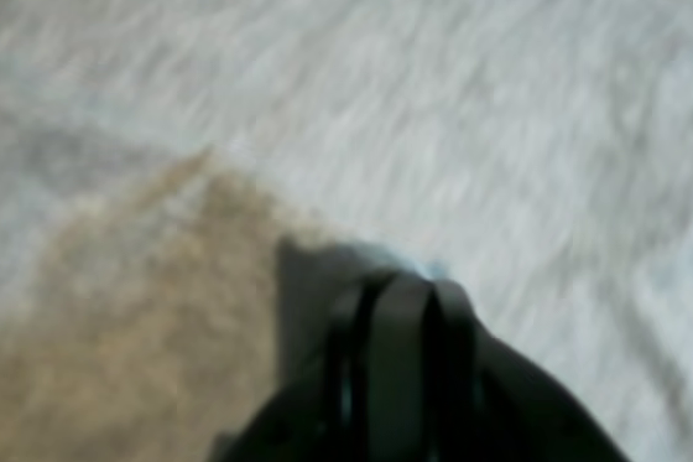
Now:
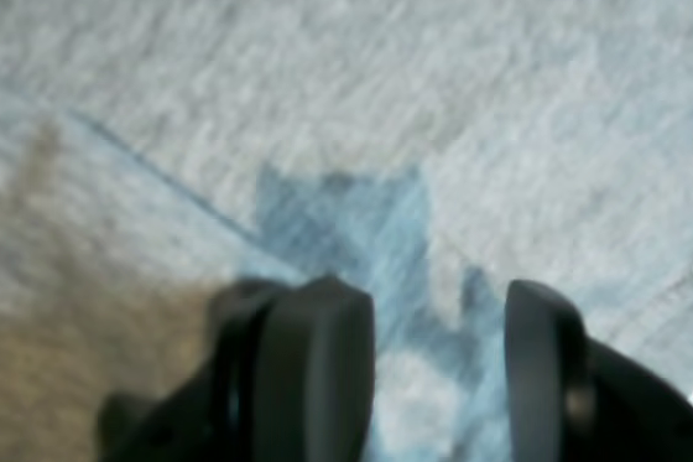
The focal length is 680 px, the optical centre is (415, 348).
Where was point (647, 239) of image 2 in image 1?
out of view
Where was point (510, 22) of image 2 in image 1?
out of view
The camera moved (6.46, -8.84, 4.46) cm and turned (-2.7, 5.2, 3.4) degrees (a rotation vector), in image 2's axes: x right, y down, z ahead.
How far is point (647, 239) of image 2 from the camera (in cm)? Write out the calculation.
Same point in image 1: out of view, so can't triangulate
Estimated depth ≈ 19.0 cm
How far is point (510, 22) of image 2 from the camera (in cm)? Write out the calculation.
Same point in image 1: out of view, so can't triangulate
Estimated depth ≈ 17.1 cm
